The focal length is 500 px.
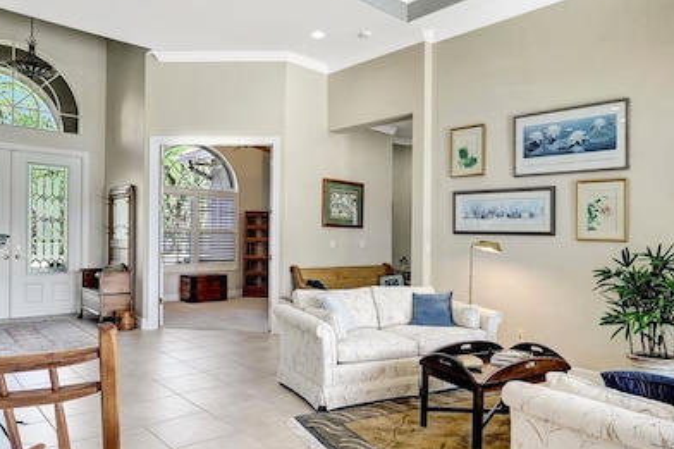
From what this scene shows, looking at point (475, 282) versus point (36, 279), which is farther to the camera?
point (36, 279)

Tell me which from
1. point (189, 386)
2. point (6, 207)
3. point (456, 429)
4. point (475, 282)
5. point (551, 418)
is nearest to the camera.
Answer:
point (551, 418)

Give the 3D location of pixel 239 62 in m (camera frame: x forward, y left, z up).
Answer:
(6.35, 1.22, 2.02)

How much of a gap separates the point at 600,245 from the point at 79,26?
5.58 m

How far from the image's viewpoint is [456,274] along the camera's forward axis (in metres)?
5.30

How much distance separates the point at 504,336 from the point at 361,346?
1918 mm

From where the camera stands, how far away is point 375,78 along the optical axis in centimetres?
613

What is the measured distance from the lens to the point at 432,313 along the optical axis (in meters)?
4.38

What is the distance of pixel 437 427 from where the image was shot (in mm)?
3272

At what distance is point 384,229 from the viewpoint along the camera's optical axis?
24.5ft

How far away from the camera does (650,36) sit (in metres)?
4.08

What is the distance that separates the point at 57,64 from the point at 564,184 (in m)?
6.74

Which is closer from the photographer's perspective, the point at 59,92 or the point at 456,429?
the point at 456,429

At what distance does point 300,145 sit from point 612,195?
3667 mm

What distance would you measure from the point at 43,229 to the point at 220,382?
4.44 meters

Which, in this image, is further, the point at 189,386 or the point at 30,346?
the point at 30,346

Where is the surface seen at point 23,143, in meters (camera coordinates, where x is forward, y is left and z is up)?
(6.80, 4.27, 1.09)

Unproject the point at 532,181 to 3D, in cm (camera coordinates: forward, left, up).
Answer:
(474, -182, 40)

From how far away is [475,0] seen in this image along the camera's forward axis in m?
4.82

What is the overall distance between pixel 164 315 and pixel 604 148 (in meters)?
6.05

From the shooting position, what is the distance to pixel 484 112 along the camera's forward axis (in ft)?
16.8

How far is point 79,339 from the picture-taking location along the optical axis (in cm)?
576

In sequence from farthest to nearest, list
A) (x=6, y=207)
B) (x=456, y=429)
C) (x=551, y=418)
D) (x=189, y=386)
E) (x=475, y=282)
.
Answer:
1. (x=6, y=207)
2. (x=475, y=282)
3. (x=189, y=386)
4. (x=456, y=429)
5. (x=551, y=418)
